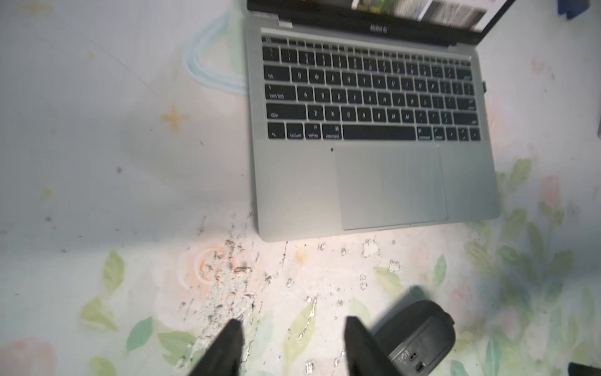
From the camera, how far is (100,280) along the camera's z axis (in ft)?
0.566

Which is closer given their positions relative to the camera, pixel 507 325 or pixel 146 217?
pixel 146 217

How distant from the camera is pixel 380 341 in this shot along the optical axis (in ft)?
0.709

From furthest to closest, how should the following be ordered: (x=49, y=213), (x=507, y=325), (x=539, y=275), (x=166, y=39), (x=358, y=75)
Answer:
1. (x=539, y=275)
2. (x=507, y=325)
3. (x=358, y=75)
4. (x=166, y=39)
5. (x=49, y=213)

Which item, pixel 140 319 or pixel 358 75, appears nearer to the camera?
pixel 140 319

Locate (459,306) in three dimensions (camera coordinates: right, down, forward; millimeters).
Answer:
(202, 120, 256)

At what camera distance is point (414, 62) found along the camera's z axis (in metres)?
0.261

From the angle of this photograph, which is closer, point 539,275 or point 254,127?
point 254,127

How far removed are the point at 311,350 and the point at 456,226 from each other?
0.224 m

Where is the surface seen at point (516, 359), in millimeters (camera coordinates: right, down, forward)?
(288, 189, 270)

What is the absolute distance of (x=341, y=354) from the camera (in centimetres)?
21.6

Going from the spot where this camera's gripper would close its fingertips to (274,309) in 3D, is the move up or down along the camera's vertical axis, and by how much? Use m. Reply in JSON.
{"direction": "down", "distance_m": 0.047}

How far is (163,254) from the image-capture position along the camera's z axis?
0.185 metres

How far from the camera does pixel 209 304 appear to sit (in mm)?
190

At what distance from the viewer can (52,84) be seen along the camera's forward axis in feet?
0.580

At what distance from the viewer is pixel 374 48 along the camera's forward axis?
0.248m

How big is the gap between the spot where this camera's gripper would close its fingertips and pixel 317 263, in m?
0.125

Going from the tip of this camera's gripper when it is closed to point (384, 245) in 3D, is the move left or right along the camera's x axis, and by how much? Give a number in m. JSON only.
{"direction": "right", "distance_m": 0.101}

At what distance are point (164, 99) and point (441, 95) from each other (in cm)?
32.0

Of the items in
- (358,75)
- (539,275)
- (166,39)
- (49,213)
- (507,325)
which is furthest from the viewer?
(539,275)

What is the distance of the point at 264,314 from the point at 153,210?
134mm

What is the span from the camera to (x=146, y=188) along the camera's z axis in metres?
0.186

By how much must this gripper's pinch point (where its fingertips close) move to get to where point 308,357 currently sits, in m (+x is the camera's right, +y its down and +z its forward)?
(0.014, 0.093, 0.112)

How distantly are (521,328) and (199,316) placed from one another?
1.308ft

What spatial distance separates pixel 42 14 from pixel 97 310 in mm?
238

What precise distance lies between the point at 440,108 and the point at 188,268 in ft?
1.095

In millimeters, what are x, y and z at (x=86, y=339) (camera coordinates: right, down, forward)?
(-165, 102, 167)
